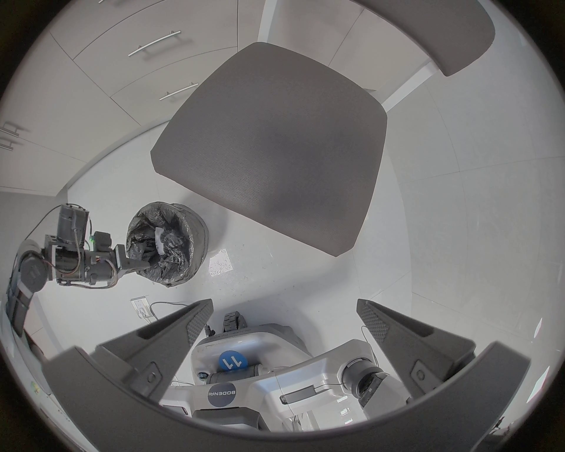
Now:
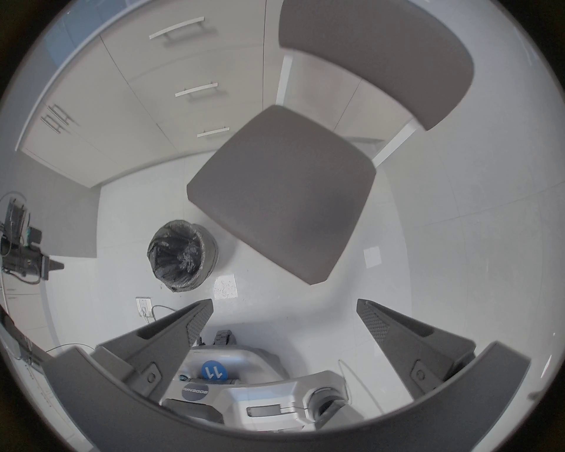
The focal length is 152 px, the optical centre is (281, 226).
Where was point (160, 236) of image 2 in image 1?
[135, 227]
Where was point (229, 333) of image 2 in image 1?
[237, 315]
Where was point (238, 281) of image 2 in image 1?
[236, 258]
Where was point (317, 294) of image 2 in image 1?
[321, 258]
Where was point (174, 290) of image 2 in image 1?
[168, 285]
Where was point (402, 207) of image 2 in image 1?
[398, 160]
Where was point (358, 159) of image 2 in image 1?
[368, 101]
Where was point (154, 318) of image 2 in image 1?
[155, 317]
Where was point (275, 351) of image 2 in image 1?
[286, 322]
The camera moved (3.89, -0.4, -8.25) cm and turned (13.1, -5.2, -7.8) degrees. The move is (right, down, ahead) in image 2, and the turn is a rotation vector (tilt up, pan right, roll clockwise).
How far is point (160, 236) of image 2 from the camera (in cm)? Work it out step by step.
Match in image 1: (135, 227)
Lens distortion: too large to triangulate
Depth by eye ~ 46.3 cm
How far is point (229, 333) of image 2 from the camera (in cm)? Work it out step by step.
Match in image 1: (237, 315)
Lens distortion: too large to triangulate
Depth by eye ~ 60.3 cm
